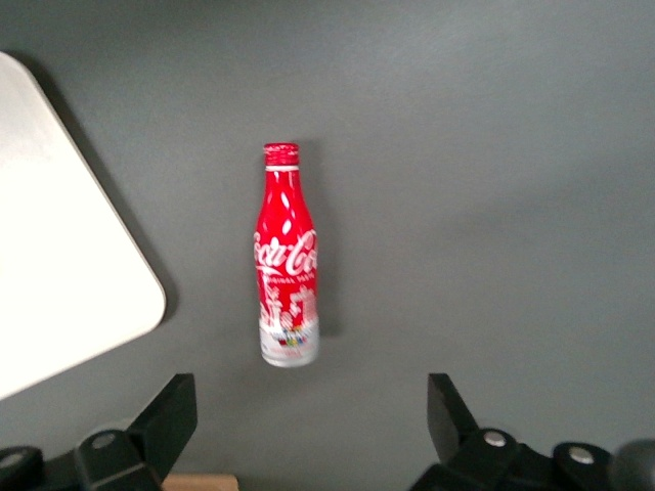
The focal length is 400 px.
What does the bottle measure across?
[a] 1 in
[b] 2 in
[c] 3 in
[b]

please estimate depth for the bottle
[a] 7 in
[b] 12 in
[c] 4 in
[d] 2 in
[b]

How long is the bottle in actual size?
[a] 7 in
[b] 3 in
[c] 2 in
[a]

If I'm looking through this camera, how far away is the red cap?
[a] 20 in
[b] 51 in
[c] 12 in
[d] 32 in
[c]

